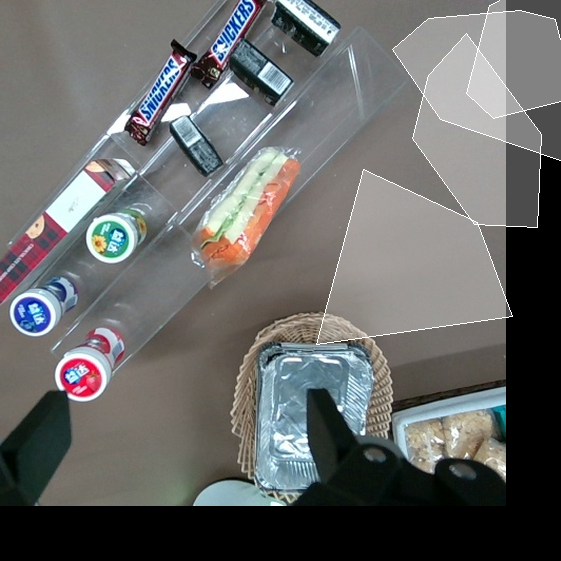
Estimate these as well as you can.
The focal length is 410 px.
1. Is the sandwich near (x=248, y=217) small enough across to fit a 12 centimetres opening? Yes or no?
Yes
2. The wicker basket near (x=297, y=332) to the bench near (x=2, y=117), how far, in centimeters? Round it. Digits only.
54
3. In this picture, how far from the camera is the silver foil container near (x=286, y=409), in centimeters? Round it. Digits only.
61
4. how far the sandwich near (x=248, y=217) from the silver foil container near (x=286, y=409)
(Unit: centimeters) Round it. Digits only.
36
